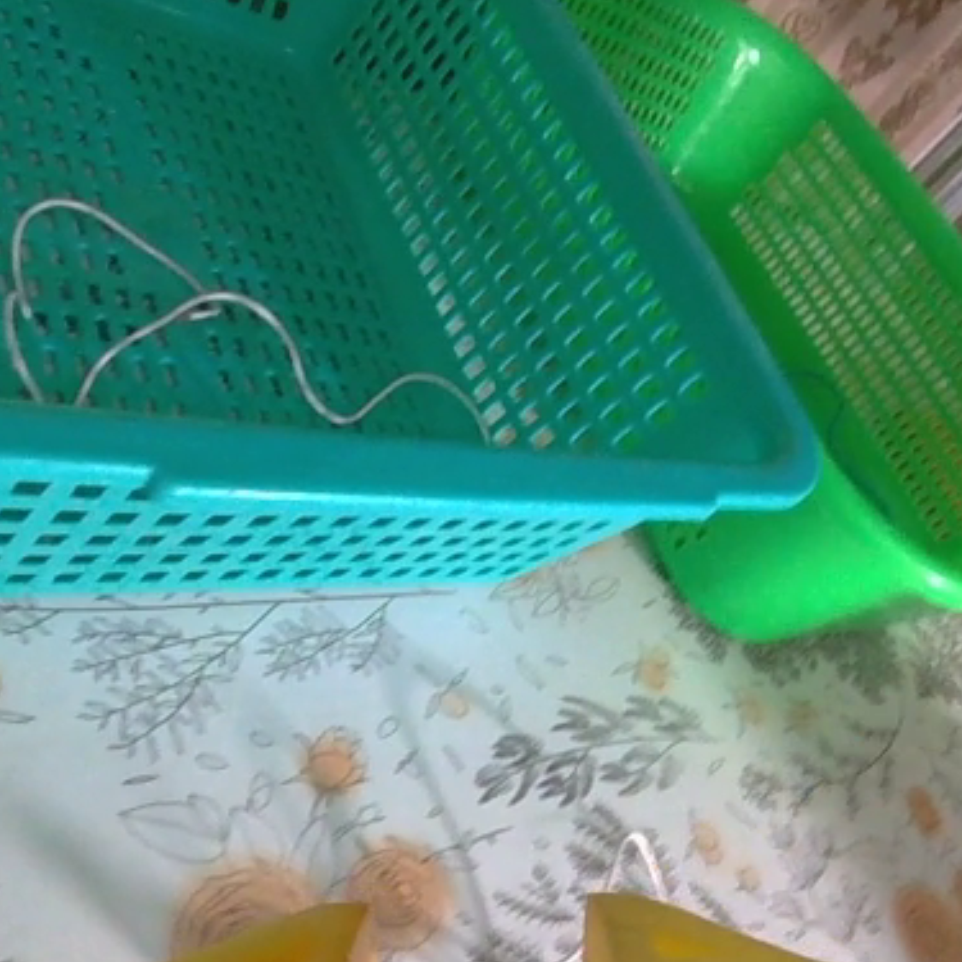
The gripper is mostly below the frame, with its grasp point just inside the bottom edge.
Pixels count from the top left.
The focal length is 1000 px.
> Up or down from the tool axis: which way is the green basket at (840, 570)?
Move the gripper down.
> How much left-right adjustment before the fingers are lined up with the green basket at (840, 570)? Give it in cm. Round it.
Maybe 12 cm to the right.
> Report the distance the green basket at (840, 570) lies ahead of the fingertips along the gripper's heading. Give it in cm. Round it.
22 cm.
